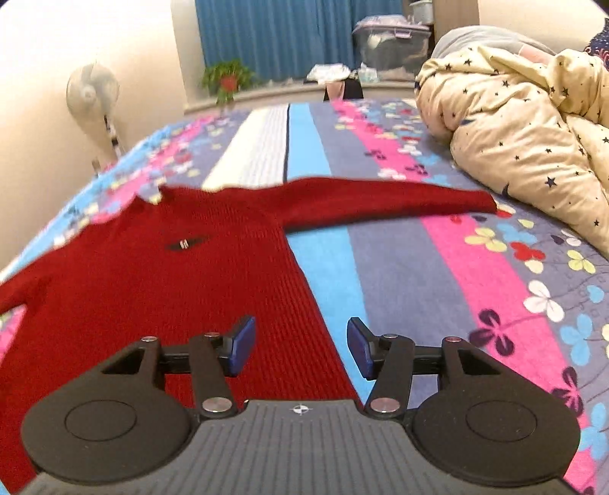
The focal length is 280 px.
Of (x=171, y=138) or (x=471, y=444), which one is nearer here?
(x=471, y=444)

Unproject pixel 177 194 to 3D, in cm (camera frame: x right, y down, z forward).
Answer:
(-23.7, -11.6, 50.5)

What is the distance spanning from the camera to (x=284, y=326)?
27.7 centimetres

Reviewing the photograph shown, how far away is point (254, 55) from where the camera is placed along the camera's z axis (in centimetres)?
204.2

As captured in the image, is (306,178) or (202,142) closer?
(306,178)

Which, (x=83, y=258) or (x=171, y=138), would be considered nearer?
(x=83, y=258)

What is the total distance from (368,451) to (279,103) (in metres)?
2.064

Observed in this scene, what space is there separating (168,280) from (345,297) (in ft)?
0.756

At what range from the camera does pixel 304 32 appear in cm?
190.2

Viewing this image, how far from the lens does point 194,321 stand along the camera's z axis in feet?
0.961

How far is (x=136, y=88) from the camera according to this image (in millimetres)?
1573

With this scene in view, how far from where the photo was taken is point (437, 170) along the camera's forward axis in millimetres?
604

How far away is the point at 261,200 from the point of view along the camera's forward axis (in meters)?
0.454

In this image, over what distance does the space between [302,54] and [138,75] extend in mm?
1371

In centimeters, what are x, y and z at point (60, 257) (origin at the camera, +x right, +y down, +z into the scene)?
(-50.0, 0.5, 43.6)

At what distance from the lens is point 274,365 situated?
245 millimetres

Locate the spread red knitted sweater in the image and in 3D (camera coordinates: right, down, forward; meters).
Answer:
(152, 286), at (-0.200, 0.042, 0.346)

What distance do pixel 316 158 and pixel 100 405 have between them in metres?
0.703
